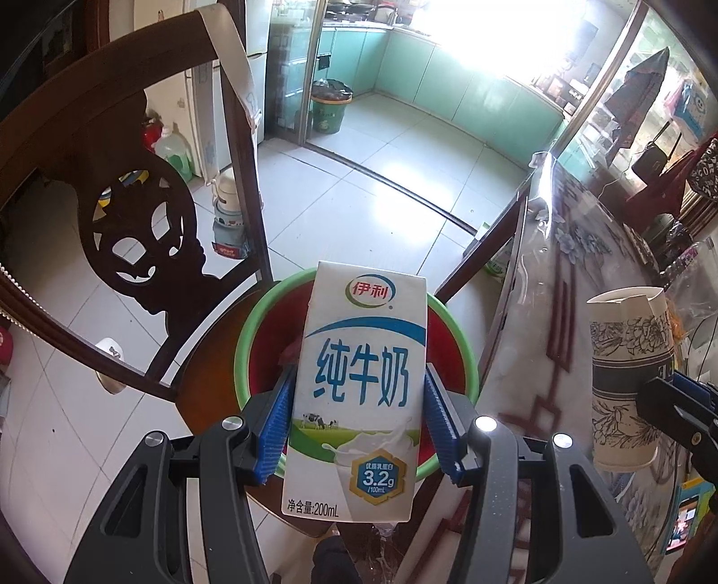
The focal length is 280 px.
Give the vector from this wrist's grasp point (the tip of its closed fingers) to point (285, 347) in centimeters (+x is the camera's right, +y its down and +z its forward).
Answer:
(-9.2, 2.1, 20.0)

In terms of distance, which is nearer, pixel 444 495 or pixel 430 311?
pixel 444 495

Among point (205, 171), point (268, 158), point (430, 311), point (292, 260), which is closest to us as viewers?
point (430, 311)

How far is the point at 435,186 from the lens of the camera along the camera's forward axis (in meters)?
1.52

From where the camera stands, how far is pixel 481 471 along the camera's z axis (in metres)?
0.06

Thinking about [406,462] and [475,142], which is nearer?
[406,462]

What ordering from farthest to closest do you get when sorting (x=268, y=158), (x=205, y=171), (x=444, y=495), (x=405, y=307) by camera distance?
(x=268, y=158), (x=205, y=171), (x=444, y=495), (x=405, y=307)

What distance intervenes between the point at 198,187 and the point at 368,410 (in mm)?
1517

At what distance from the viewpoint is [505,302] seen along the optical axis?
0.30 metres

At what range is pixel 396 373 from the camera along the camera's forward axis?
0.10m

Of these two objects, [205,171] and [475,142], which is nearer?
[205,171]

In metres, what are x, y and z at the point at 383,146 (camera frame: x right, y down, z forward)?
(0.162, -1.044, 1.633)

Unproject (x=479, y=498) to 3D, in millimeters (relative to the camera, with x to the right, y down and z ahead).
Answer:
(28, 46, 48)

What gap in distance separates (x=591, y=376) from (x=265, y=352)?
373 millimetres

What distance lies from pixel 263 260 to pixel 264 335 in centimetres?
28.6

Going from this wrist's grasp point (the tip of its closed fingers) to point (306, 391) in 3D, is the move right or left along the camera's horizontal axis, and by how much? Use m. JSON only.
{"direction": "left", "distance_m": 0.020}

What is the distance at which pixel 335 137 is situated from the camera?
1578 mm

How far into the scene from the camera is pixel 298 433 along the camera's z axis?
9.2 centimetres

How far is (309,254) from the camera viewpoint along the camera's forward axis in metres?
1.11

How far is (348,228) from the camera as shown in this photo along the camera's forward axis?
1.22 meters

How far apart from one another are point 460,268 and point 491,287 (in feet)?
1.34

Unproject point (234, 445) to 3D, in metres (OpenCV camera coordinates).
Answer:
(-0.037, 0.042, 0.068)

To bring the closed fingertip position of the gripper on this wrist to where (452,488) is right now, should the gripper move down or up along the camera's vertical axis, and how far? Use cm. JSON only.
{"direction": "down", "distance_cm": 10.9}

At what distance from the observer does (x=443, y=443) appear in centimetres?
7.9

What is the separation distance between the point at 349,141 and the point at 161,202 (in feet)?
5.33

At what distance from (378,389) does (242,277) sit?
46.5 centimetres

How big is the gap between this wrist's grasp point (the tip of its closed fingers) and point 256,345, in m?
0.16
